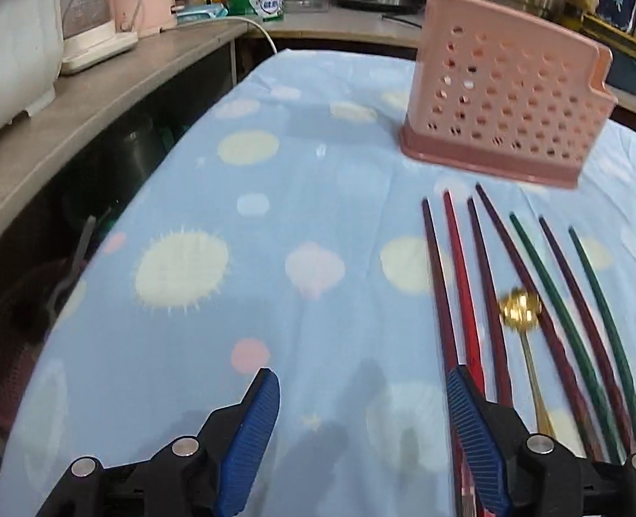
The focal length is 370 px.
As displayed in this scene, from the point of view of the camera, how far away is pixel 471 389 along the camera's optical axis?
9.6 cm

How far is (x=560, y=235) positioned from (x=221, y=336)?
0.833 ft

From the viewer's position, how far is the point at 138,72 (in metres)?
0.376

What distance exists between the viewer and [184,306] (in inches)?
7.83

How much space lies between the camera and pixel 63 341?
0.591ft

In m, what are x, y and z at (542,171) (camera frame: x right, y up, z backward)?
(0.203, 0.083, -0.289)

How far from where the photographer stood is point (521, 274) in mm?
216

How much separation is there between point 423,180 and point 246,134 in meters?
0.164

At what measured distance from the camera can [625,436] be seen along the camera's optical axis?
0.134 meters

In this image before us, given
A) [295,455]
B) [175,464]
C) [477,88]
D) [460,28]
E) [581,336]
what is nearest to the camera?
[175,464]

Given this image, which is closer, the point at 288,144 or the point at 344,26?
the point at 288,144

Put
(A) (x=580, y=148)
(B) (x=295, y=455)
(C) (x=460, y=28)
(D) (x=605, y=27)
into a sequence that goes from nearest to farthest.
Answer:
(B) (x=295, y=455), (C) (x=460, y=28), (A) (x=580, y=148), (D) (x=605, y=27)

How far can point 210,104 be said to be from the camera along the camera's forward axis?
2.372 feet

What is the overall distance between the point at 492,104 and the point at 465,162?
0.194 feet

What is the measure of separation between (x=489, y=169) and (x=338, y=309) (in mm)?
198

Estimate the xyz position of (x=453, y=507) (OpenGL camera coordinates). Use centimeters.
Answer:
(5.6, -10.7, -12.6)

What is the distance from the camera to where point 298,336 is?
18.7 cm

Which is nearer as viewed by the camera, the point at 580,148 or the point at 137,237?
the point at 137,237

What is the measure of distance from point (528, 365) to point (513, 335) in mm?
21

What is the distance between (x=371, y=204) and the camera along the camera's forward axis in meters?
0.260

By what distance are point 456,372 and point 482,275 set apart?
0.127m

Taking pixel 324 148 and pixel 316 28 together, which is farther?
pixel 316 28

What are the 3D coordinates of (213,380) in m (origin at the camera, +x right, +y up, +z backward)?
(-0.052, -0.059, -0.169)
